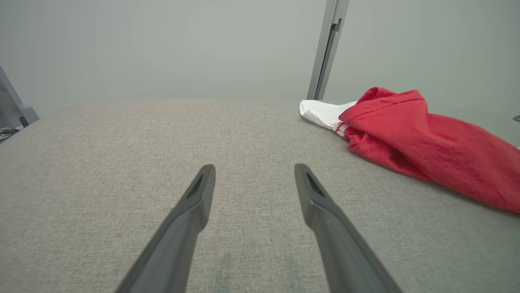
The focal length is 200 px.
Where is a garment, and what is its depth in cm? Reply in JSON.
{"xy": [426, 138], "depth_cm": 20.2}
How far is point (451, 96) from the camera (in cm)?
77.2
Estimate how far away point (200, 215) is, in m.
0.08
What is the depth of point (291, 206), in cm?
18.8
